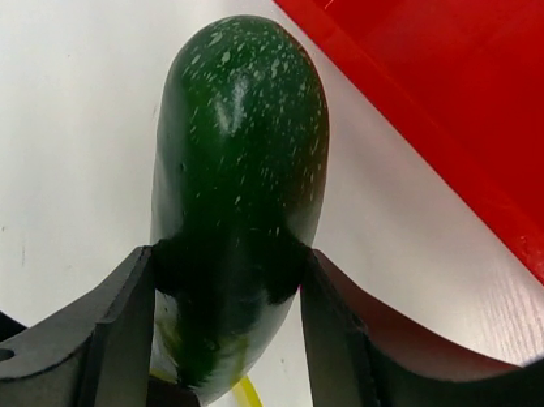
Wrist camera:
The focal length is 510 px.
A gripper closing on the food @ (243, 125) needs an opening of about 0.042 m.
